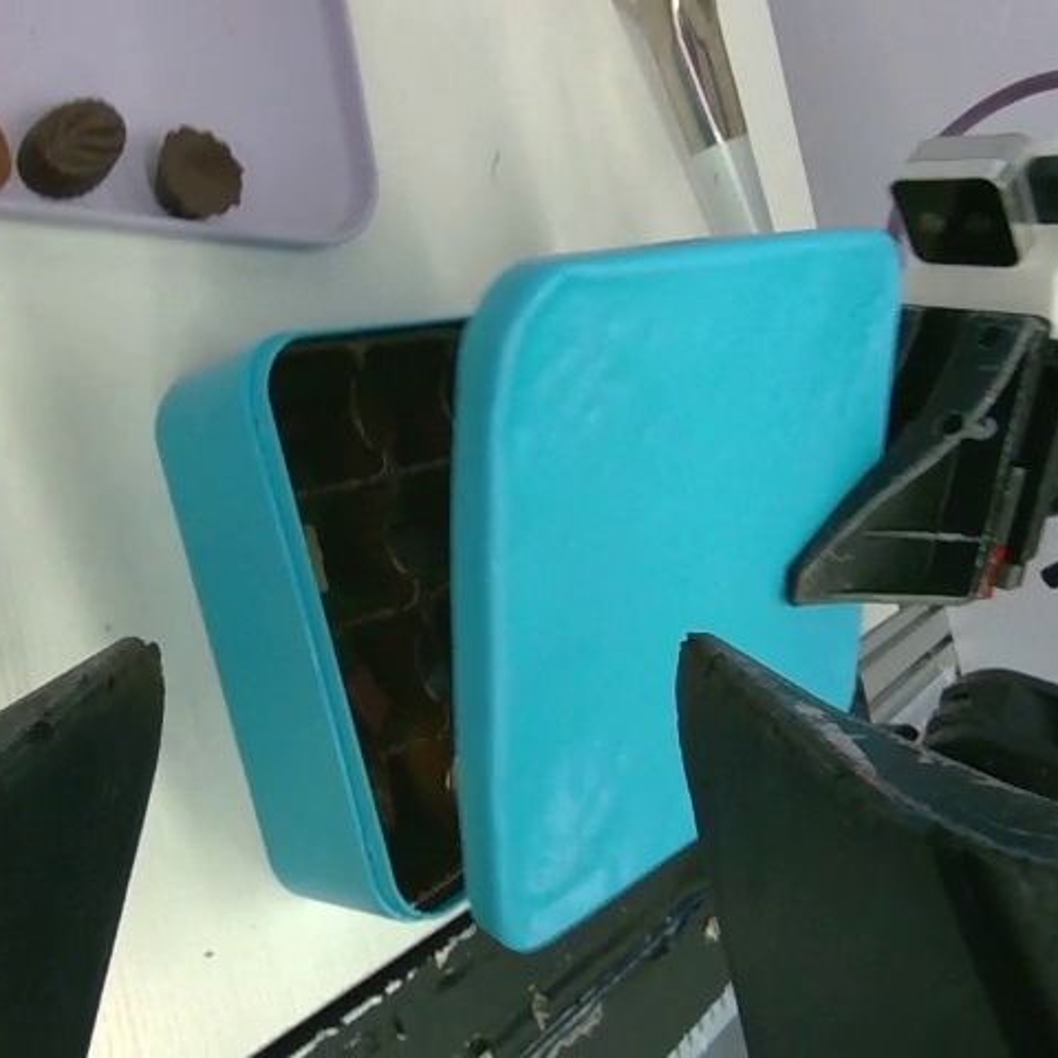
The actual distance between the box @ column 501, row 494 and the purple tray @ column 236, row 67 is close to 225 mm.
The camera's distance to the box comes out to 210 mm.
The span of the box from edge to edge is 193 mm.
